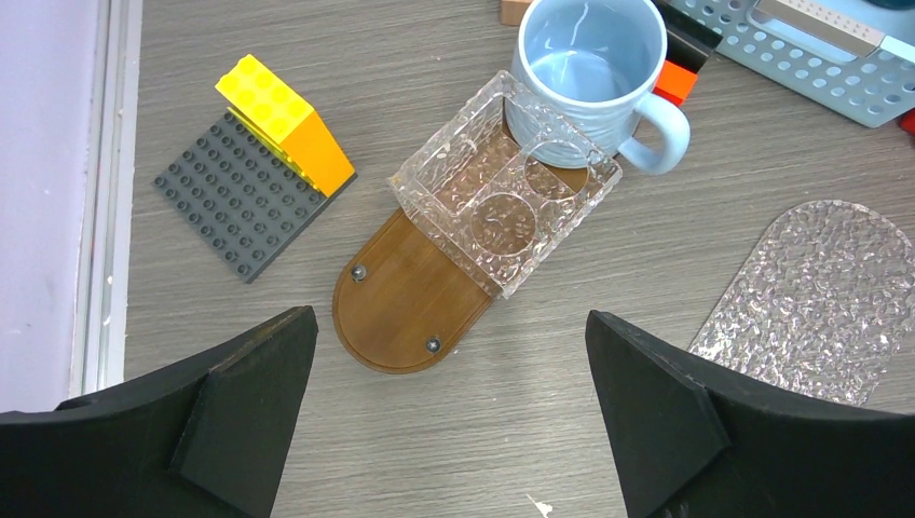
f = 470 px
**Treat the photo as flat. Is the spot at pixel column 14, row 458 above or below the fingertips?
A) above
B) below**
B)

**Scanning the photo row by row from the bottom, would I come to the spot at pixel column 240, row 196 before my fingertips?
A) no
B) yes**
A)

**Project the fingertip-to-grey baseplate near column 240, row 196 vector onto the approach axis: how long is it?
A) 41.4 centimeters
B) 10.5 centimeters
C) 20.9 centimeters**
C)

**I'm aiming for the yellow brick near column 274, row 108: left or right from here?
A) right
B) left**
B)

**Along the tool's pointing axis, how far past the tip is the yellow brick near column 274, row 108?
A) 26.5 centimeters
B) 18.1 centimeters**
B)

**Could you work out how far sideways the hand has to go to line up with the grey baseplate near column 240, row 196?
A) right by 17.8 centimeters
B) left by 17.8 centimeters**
B)

